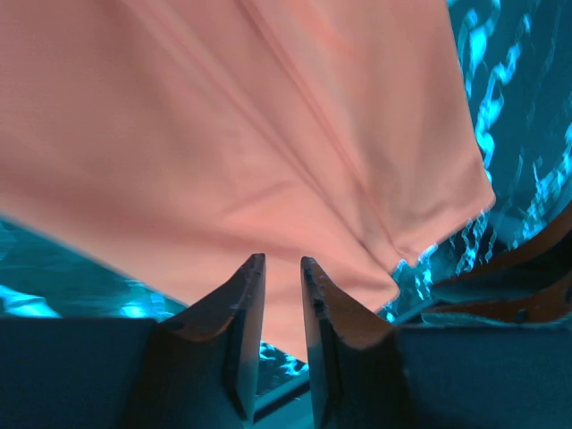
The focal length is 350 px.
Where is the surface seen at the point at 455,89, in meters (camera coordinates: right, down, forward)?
(0.116, -0.089, 0.239)

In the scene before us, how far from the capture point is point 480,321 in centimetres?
20.0

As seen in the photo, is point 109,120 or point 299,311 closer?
point 109,120

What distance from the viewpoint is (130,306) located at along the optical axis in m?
0.203

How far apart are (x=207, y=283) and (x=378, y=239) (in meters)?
0.137

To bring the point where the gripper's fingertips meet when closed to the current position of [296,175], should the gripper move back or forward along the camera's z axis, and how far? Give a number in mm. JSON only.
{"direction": "forward", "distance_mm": 56}

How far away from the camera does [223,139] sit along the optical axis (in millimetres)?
177

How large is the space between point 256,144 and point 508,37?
19.7 cm

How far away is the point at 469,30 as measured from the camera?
22.0 cm

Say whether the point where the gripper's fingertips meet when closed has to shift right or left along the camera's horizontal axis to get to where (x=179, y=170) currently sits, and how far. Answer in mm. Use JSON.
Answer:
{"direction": "left", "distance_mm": 52}

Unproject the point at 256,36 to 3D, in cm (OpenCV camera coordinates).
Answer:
(-1.4, -8.3, 15.9)

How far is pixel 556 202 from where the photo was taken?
40.4cm

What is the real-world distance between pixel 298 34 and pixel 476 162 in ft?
0.654

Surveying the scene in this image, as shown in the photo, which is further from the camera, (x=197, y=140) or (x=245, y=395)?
(x=197, y=140)

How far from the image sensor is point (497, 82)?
0.843 ft

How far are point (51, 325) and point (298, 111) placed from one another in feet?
0.567

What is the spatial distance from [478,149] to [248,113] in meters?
0.208

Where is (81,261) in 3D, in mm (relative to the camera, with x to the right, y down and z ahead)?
(-105, 22, 177)

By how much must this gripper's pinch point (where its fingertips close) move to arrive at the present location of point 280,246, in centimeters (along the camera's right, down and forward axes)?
(-0.3, -0.1, 7.4)

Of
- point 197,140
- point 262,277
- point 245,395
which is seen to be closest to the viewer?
point 245,395

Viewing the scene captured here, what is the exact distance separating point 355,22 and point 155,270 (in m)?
0.172

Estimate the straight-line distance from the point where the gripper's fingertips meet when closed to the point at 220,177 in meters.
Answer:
0.064

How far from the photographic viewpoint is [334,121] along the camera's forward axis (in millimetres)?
204

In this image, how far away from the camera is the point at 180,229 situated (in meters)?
0.189

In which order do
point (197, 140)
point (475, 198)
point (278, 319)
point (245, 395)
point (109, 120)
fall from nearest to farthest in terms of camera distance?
point (245, 395), point (109, 120), point (197, 140), point (278, 319), point (475, 198)

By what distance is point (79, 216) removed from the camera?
0.539ft
